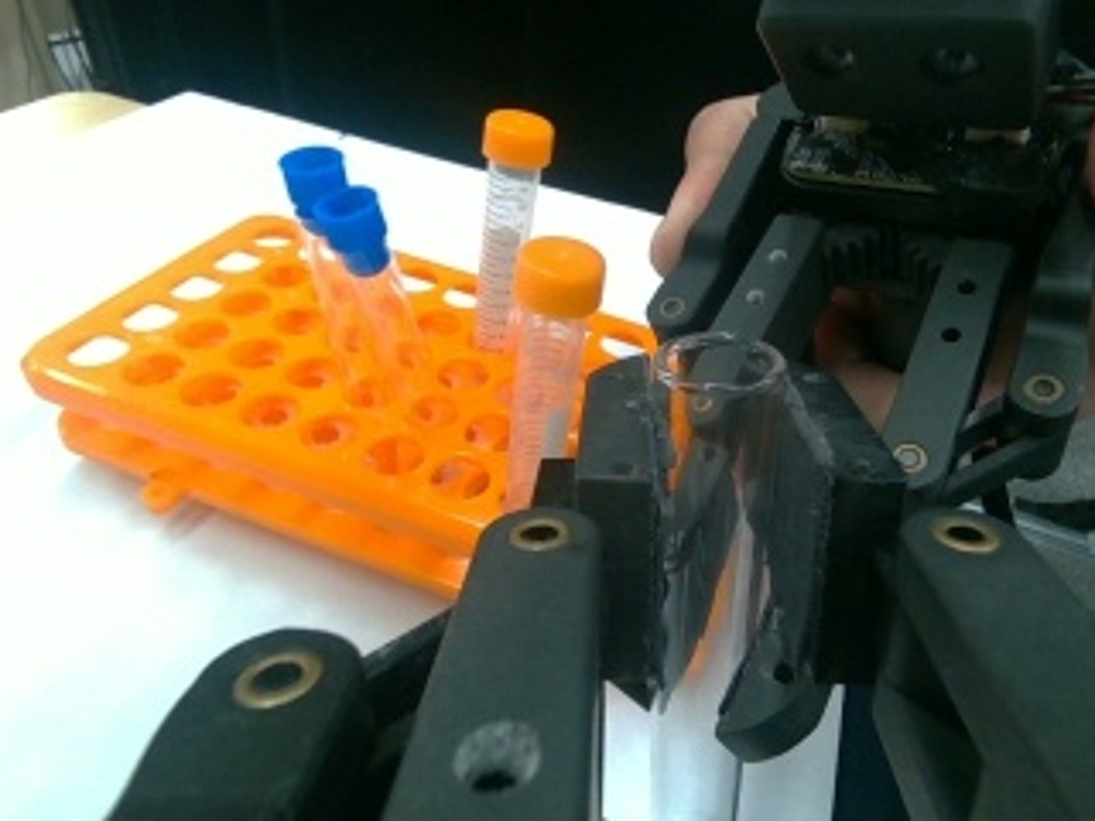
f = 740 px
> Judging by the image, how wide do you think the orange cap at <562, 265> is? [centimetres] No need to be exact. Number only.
2
